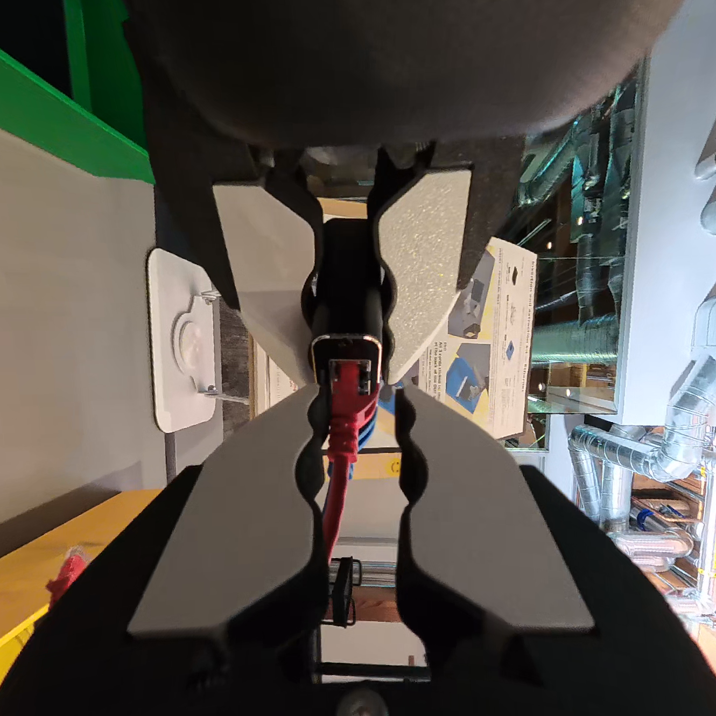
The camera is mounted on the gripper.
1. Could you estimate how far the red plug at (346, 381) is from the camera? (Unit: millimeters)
About 135 mm from the camera.
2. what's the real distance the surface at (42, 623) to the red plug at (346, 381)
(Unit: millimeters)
Estimated: 92 mm.
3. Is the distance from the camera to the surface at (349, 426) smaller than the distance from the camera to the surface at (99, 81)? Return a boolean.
True
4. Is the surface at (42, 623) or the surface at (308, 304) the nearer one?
Closer: the surface at (42, 623)
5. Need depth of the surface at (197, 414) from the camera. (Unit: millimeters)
The surface at (197, 414) sits about 630 mm away.
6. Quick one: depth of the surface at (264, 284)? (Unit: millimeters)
141 mm.
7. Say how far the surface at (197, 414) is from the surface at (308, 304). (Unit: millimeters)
It comes to 535 mm.
